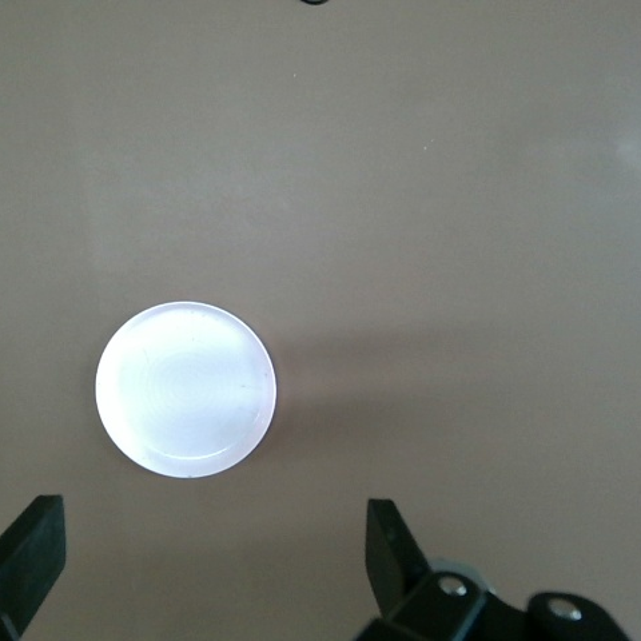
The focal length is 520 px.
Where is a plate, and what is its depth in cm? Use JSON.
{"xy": [187, 386], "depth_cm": 54.6}
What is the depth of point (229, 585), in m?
0.570
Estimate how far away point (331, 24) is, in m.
0.508
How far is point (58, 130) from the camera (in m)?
0.518
